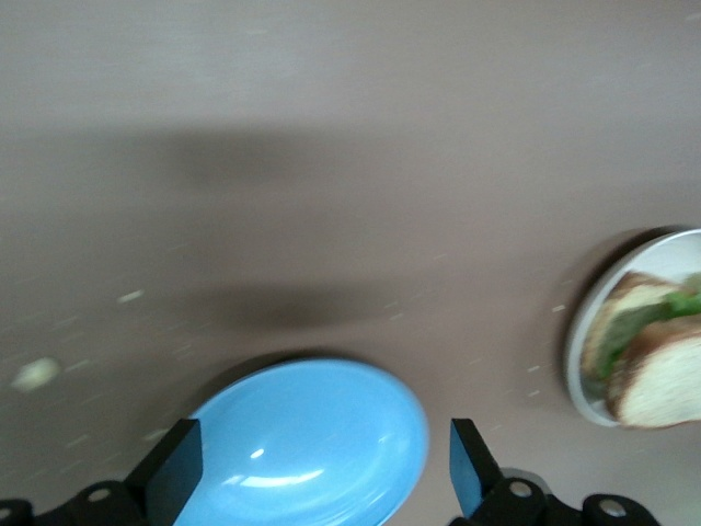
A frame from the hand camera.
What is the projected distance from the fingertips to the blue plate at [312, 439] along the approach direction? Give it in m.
0.163 meters forward.
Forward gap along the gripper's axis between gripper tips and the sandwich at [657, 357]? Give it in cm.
Still 16.4 centimeters.
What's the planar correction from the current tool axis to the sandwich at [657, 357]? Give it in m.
The in-plane displacement from the gripper axis to the sandwich at [657, 357] amounts to 0.248 meters to the right and 0.023 meters down.
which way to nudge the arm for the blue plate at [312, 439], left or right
Left.
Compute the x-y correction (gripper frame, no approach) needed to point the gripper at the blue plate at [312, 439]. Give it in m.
The gripper should go 0.023 meters to the left and 0.089 meters down.
